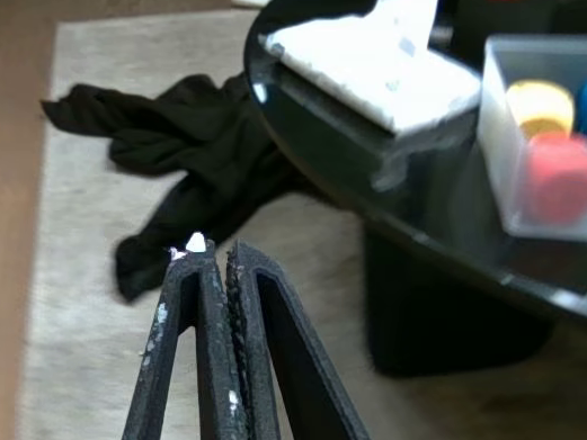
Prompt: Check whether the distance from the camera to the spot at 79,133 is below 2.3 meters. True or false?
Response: True

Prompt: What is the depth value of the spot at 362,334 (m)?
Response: Depth: 1.050 meters.

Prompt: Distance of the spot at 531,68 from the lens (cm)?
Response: Its depth is about 65.5 centimeters.

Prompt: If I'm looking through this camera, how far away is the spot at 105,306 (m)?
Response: Roughly 1.075 meters.

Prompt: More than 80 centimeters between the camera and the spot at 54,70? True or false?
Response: True

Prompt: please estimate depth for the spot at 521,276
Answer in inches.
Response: 20.9 inches or so.

